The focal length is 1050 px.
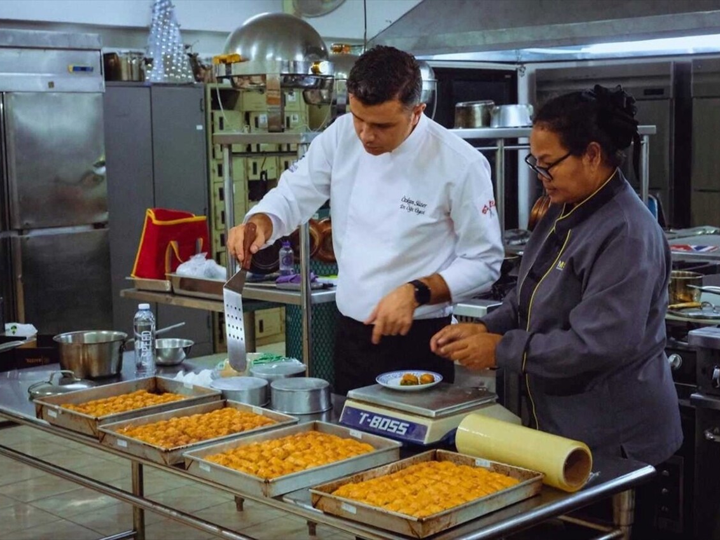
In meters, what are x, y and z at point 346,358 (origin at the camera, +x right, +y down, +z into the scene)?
(-0.04, 0.26, 3.08)

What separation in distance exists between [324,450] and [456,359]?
0.36 m

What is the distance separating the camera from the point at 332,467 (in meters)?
2.15

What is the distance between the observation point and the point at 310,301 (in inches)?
155

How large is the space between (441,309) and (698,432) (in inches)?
53.7

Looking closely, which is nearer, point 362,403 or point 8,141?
point 362,403

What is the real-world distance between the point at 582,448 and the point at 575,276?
0.41 metres

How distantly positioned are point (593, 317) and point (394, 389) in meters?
0.57

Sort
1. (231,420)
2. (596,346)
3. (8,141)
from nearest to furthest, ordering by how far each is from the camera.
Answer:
(596,346), (231,420), (8,141)

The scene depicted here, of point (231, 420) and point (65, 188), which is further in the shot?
point (65, 188)

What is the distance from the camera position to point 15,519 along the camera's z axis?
4467 mm

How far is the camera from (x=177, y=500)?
4.65 metres

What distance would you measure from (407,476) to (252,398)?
2.62 feet

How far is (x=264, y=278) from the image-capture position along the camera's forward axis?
14.4 ft

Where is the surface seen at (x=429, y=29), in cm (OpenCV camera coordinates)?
(35, -121, 529)

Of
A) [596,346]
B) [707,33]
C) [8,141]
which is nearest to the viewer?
[596,346]

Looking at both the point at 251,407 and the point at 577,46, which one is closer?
the point at 251,407

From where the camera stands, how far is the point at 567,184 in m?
2.30

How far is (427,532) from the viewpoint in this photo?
1818 millimetres

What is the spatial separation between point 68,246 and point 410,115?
463cm

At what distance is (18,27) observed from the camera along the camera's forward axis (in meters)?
7.40

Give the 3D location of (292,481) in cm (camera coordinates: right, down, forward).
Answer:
(-13, 42, 208)

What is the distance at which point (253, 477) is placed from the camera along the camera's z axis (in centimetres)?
208
